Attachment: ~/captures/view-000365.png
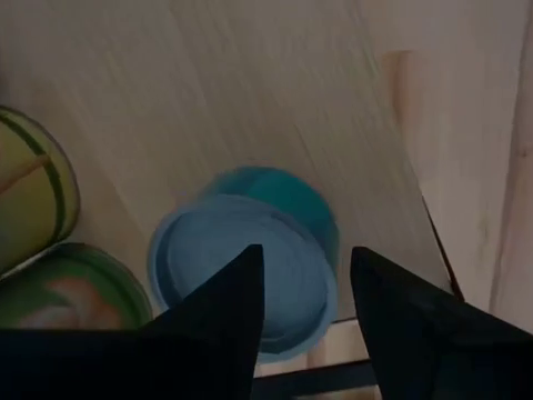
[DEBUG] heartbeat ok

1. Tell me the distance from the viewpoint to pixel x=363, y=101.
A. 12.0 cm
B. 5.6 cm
A
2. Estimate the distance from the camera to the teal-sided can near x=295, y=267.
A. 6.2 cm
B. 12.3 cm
B
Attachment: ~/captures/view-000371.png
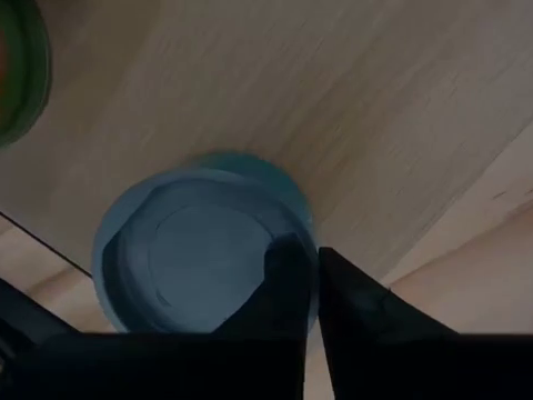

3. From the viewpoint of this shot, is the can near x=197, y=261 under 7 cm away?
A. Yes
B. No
B
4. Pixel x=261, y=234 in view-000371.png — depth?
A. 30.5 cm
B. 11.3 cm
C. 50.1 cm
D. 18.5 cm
B
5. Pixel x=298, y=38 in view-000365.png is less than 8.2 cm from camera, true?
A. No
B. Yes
A
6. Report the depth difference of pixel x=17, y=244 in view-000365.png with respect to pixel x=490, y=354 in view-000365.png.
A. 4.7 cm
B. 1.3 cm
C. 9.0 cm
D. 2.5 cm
C
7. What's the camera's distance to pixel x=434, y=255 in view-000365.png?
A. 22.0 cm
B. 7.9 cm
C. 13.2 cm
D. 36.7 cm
C
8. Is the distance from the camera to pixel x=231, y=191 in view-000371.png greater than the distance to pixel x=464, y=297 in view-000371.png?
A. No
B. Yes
A
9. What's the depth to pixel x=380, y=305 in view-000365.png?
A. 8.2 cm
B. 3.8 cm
A
